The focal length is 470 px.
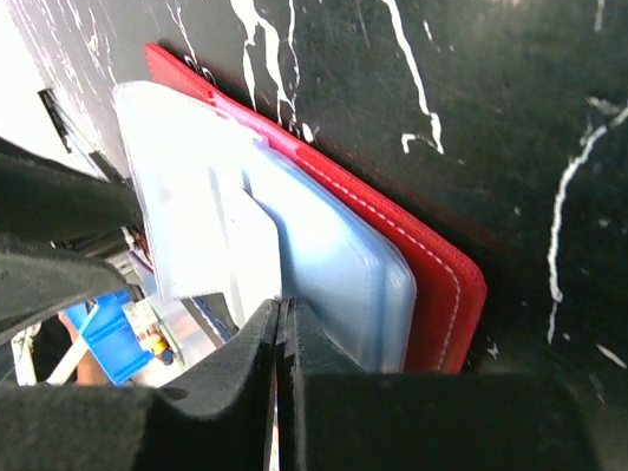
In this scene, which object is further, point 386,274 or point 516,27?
point 386,274

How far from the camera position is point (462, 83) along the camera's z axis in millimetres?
73

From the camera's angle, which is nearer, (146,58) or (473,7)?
(473,7)

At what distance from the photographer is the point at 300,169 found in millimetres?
120

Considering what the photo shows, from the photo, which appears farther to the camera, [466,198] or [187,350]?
[187,350]

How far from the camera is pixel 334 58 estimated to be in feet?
0.31

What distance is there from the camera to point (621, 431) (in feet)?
0.10

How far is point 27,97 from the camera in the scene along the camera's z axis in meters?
0.62

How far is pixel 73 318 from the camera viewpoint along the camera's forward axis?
971 millimetres

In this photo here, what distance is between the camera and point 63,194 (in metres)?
0.17

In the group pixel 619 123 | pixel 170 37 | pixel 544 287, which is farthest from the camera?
pixel 170 37

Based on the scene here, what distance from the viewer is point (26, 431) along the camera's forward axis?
30 mm

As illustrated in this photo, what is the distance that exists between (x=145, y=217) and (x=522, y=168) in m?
0.15

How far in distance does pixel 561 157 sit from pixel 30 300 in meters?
0.17

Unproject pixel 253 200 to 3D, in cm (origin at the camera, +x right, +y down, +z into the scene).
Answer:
(-1.8, -1.1, 14.1)

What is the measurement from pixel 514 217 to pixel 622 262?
0.056ft

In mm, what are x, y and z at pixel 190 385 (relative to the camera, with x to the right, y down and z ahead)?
(-21, 25, 76)

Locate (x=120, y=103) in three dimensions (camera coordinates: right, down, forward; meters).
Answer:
(-0.073, -0.050, 0.175)

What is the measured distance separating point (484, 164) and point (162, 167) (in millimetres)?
130

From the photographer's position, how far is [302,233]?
4.88 inches

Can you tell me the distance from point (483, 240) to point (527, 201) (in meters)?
0.01

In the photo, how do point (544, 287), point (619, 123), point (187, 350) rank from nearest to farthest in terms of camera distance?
point (619, 123)
point (544, 287)
point (187, 350)

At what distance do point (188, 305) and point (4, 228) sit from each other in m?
0.26
